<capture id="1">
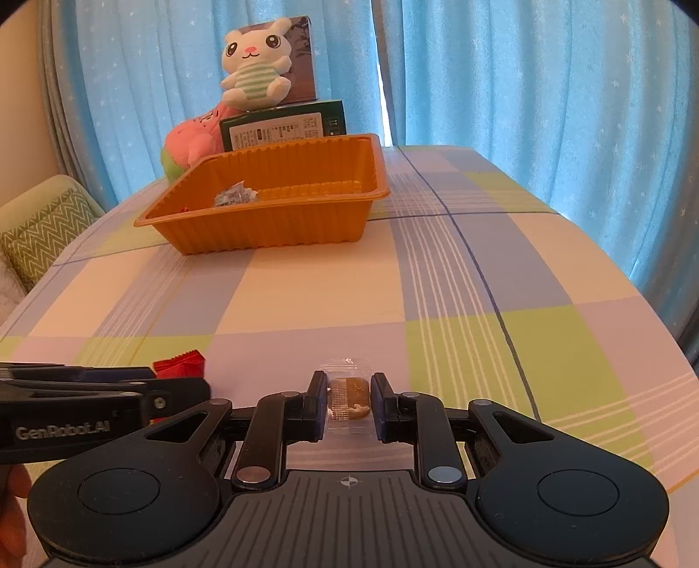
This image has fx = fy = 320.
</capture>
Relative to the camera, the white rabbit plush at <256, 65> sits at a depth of 42.0 cm.
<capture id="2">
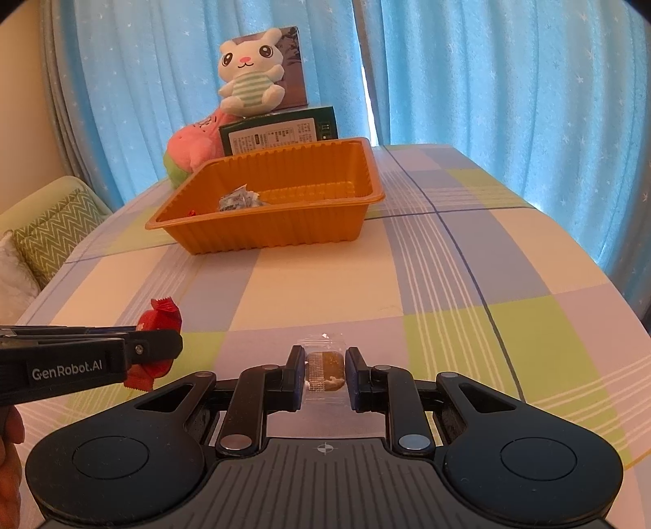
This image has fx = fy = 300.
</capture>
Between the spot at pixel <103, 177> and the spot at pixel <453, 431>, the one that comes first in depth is the spot at pixel <453, 431>.
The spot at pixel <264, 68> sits 44.3 cm from the camera.
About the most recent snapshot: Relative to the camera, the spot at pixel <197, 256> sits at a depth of 36.2 cm.
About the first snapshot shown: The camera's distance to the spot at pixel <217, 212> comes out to 28.5 cm.
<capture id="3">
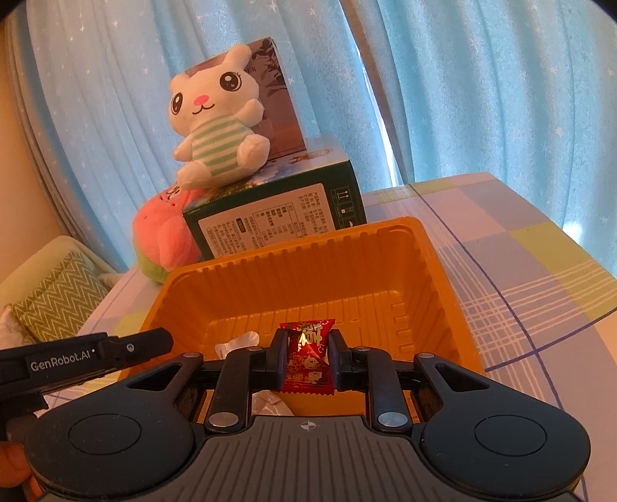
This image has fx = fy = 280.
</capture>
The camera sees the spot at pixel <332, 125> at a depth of 50.7 cm.
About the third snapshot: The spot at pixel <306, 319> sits 29.1 cm from the camera.
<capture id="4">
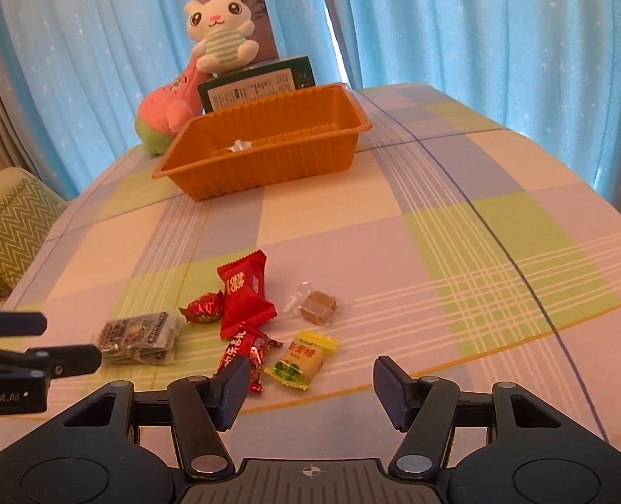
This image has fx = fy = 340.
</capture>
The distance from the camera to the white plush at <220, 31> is 53.5 cm.
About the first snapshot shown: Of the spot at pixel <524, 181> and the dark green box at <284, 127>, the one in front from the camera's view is the dark green box at <284, 127>.
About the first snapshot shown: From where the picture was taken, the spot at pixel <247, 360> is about 22.0 cm away.
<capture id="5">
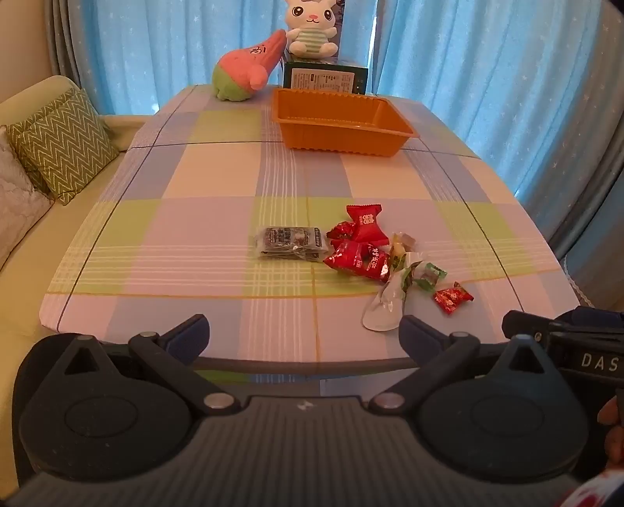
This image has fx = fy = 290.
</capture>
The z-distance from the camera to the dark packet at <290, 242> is 34.0 cm.
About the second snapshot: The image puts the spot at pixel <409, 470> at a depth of 4.8 cm.
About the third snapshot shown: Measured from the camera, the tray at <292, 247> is 27.3 cm away.
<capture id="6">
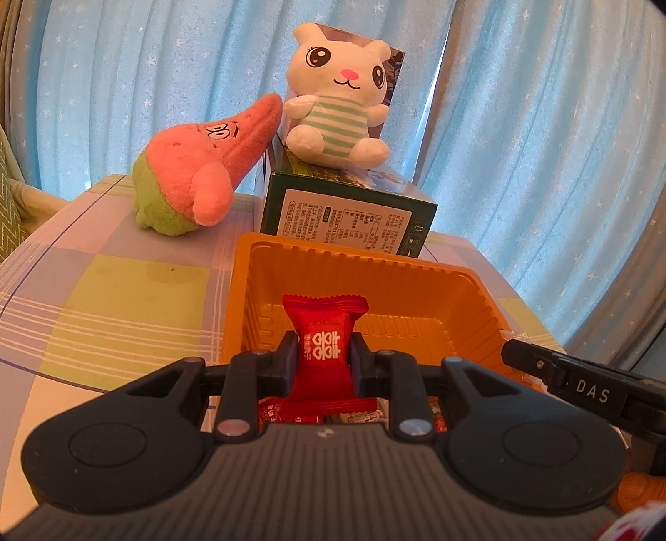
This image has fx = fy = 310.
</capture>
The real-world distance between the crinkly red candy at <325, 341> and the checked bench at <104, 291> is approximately 26.2 cm.
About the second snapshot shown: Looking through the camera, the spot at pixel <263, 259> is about 33.5 cm away.
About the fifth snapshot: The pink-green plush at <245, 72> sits 62.9 cm from the camera.
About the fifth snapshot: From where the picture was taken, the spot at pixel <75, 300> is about 27.1 cm away.
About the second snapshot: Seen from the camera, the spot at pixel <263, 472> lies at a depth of 4.7 cm.
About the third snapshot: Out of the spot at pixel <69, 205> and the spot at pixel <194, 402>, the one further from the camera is the spot at pixel <69, 205>.
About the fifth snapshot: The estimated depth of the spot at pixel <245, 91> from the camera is 65.7 cm.
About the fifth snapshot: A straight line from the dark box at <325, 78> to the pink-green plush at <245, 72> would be 20.3 cm long.
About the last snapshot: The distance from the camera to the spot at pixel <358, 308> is 15.6 cm.
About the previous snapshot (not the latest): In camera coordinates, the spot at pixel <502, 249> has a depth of 39.6 cm.
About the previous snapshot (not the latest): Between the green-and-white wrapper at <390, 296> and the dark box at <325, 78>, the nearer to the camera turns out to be the green-and-white wrapper.
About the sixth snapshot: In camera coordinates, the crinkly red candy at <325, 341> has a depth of 14.1 cm.
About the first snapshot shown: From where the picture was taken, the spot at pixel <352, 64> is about 59.8 cm away.
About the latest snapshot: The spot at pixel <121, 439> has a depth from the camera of 4.7 cm.
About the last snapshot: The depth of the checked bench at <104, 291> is 26.5 cm.
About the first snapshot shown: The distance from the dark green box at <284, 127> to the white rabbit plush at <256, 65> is 12.9 cm.
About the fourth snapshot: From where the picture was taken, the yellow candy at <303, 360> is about 21.2 cm away.
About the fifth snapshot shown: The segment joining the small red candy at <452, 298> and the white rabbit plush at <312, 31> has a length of 64.7 cm.
